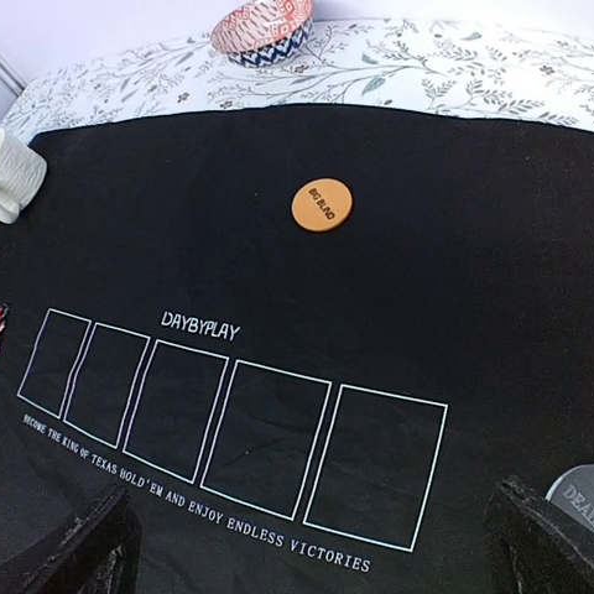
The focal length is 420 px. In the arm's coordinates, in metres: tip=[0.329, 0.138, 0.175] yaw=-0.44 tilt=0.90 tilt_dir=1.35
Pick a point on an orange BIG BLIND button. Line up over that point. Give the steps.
Orange BIG BLIND button: pixel (322, 203)
Where the gripper would land: (382, 488)
Offset right in the image ≈ -0.030 m
Offset up in the image ≈ 0.211 m
Image right, in the arm's axes = (cos(yaw), sin(yaw)) = (cos(-0.44), sin(-0.44)) = (0.905, -0.426)
Image up, in the arm's axes = (-sin(yaw), cos(yaw)) = (0.426, 0.905)
Move = offset right · image right + offset up · image up = -0.030 · (0.905, -0.426) + 0.211 · (0.426, 0.905) = (0.063, 0.204) m
Goal = tip + move = (0.329, 0.138) + (0.063, 0.204) = (0.392, 0.342) m
Distance to move = √(0.063² + 0.204²) = 0.214 m
Lined up before the move (within 0.02 m)? 0.214 ≥ 0.02, so no
